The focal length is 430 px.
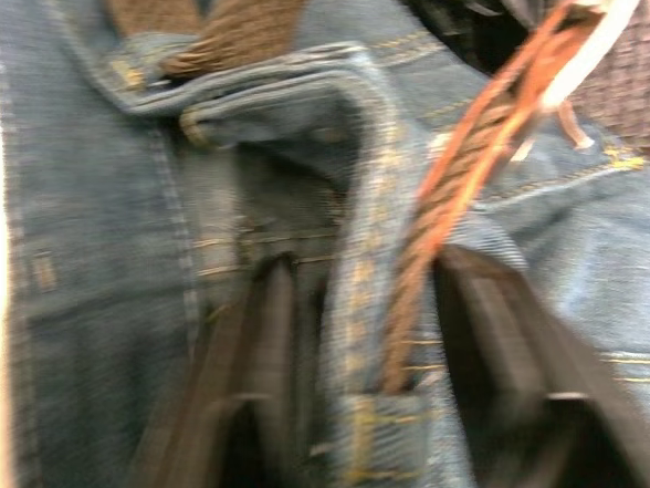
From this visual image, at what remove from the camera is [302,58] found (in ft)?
0.31

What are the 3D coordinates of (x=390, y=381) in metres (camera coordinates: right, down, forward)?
(0.011, 0.024, 0.077)

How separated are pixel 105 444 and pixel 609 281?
147 mm

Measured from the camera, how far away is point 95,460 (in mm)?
88

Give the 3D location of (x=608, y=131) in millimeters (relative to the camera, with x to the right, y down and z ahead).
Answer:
(112, -44, 170)

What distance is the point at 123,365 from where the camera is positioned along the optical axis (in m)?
0.10

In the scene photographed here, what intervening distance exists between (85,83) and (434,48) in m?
0.11

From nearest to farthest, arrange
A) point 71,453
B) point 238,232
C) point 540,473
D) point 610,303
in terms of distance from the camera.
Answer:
point 540,473 < point 71,453 < point 238,232 < point 610,303

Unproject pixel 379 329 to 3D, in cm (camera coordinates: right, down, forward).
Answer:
(1.0, 1.5, 7.9)

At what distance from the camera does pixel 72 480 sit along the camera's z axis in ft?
0.28

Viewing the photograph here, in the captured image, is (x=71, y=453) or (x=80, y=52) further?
(x=80, y=52)

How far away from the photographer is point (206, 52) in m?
0.11

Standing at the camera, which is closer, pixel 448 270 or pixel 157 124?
pixel 448 270

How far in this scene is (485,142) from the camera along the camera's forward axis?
0.305ft

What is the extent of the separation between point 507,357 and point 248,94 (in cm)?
7.5

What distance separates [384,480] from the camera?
70 millimetres

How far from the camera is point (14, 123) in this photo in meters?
0.12

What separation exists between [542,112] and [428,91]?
0.155ft

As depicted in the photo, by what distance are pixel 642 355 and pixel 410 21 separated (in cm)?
12.8

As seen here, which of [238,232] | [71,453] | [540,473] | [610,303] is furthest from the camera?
[610,303]

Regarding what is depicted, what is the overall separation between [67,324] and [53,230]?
0.079ft

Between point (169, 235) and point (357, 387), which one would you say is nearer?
point (357, 387)

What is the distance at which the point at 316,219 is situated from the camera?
11.1 centimetres
